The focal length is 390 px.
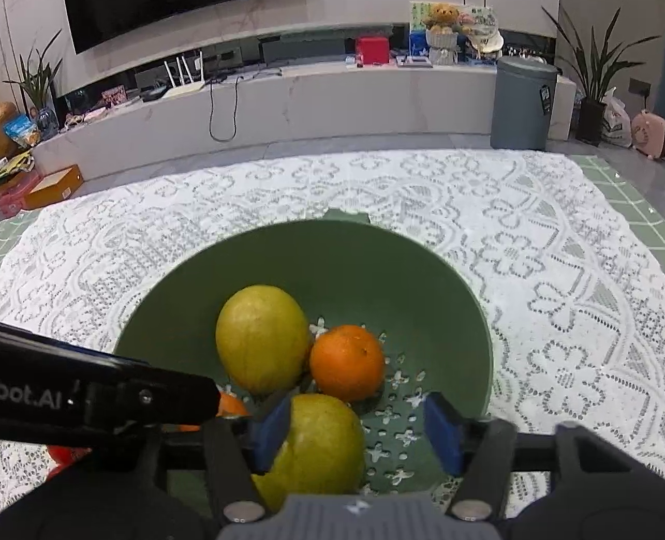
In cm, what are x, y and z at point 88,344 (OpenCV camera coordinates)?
(-22.5, 6.2, 29.9)

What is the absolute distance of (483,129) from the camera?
156.3 cm

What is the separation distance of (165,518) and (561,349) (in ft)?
0.913

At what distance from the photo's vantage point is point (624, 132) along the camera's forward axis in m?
1.476

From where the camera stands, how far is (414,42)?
1.543m

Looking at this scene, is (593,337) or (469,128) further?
(469,128)

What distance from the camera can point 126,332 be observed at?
0.636 ft

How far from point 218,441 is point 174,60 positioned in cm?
200.9

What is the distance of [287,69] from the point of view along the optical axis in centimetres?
158.2

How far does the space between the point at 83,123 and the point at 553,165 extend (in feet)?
6.806

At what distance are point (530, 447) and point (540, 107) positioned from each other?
5.090 ft

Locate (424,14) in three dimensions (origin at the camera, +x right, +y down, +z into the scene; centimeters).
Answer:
(38.7, -117.2, 144.6)

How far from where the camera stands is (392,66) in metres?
1.463

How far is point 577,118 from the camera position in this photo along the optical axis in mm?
1532

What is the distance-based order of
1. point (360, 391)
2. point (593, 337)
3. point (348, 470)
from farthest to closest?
point (593, 337)
point (360, 391)
point (348, 470)

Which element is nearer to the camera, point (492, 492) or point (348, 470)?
point (492, 492)

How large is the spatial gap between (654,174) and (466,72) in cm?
102.4

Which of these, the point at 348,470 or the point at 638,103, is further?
the point at 638,103

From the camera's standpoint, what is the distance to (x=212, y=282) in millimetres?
246

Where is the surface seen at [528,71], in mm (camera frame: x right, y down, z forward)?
(705, -765, 1176)

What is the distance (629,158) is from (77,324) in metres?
2.133

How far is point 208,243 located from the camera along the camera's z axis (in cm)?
39.4

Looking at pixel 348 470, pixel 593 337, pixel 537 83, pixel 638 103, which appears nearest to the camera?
pixel 348 470
